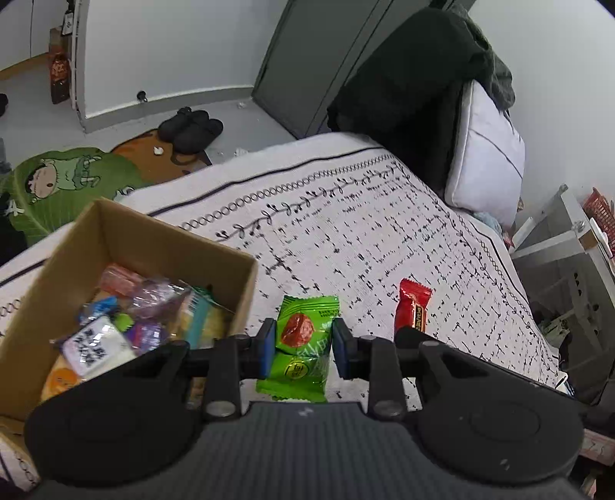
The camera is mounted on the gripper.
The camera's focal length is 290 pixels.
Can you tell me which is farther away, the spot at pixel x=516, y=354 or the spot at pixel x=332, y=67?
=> The spot at pixel x=332, y=67.
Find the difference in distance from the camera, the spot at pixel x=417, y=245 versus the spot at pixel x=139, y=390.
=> 0.364m.
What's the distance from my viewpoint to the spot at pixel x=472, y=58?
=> 0.372m.
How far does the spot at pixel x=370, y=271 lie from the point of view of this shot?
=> 0.361m.
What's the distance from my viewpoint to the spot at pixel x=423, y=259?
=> 0.412m.
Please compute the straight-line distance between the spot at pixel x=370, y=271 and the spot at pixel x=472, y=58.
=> 0.455m.
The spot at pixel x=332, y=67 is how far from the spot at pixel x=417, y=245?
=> 1.000m.
